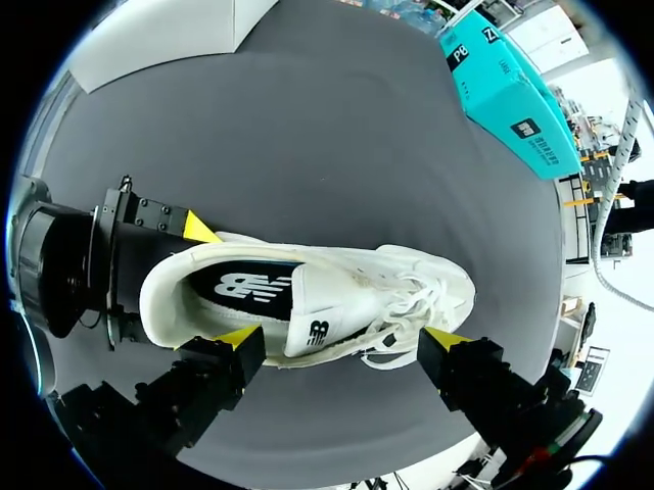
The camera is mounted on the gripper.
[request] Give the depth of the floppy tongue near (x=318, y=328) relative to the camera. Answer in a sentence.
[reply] The floppy tongue near (x=318, y=328) appears at a camera distance of 107 millimeters.
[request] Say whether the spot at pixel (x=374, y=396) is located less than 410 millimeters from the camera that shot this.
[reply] yes
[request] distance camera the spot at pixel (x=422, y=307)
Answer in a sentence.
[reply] The spot at pixel (x=422, y=307) appears at a camera distance of 155 millimeters.
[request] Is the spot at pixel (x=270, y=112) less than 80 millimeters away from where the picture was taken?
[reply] no
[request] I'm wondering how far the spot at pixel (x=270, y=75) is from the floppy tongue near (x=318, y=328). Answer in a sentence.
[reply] The direct distance between the floppy tongue near (x=318, y=328) and the spot at pixel (x=270, y=75) works out to 284 millimeters.
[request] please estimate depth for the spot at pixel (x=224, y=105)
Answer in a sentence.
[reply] The spot at pixel (x=224, y=105) is at a depth of 175 millimeters.
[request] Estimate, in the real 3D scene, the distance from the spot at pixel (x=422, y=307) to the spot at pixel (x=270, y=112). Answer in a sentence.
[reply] From the spot at pixel (x=422, y=307) to the spot at pixel (x=270, y=112) it is 245 millimeters.
